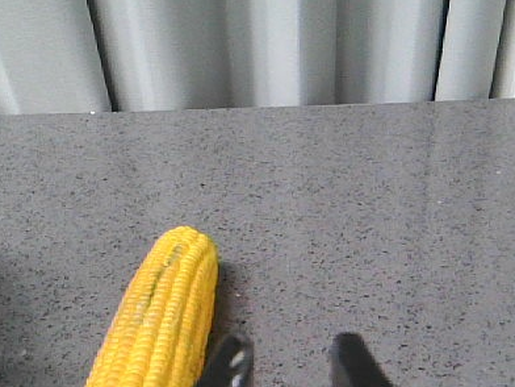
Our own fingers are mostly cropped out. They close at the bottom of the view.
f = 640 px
- Looking at the image, is the corn located at (x=150, y=360) situated on the gripper's left or right?
(A) right (B) left
- B
- distance camera the corn located at (x=150, y=360)
(A) 284 mm (B) 572 mm
- A
